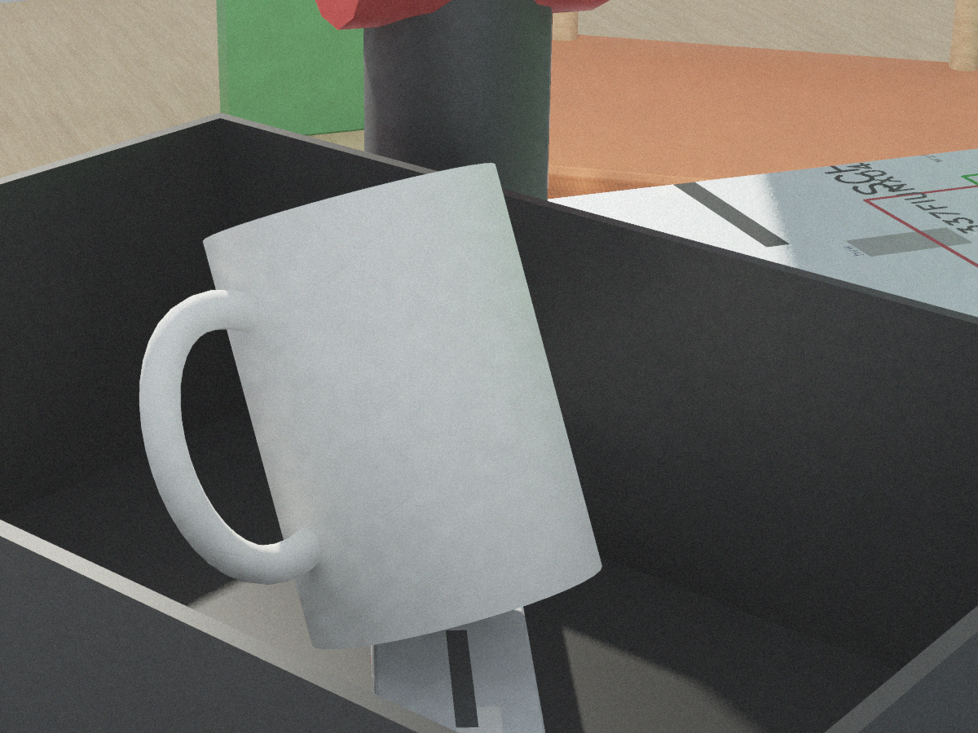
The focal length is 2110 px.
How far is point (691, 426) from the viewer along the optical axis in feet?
2.17

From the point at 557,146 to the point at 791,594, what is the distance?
1092 mm

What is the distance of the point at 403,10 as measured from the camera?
742 mm

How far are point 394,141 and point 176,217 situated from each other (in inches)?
3.34

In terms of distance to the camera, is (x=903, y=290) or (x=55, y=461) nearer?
(x=55, y=461)

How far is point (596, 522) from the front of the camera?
2.300 feet

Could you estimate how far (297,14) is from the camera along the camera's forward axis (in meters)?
3.19

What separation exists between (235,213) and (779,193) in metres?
0.38

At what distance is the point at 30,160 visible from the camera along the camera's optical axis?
3.15 m

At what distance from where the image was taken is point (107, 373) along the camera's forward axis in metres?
0.75

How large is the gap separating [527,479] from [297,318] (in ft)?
0.23

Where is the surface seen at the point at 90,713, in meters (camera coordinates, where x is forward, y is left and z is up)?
(0.464, 0.087, -0.076)

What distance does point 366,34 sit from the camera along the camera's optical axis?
77.7 cm

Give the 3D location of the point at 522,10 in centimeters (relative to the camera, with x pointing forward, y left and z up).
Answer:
(75.6, -1.2, 12.7)

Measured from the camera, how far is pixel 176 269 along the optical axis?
2.493ft

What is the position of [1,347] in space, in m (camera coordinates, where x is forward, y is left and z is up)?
(0.704, 0.162, 0.006)

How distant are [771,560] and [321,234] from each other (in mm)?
211

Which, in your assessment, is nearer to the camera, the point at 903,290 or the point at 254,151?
the point at 254,151

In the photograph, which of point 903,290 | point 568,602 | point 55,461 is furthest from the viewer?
point 903,290

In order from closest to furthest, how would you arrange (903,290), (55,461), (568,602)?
(568,602)
(55,461)
(903,290)

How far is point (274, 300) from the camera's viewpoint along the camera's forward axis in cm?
52.7

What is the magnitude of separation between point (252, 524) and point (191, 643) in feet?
0.95

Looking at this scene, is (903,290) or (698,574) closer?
(698,574)
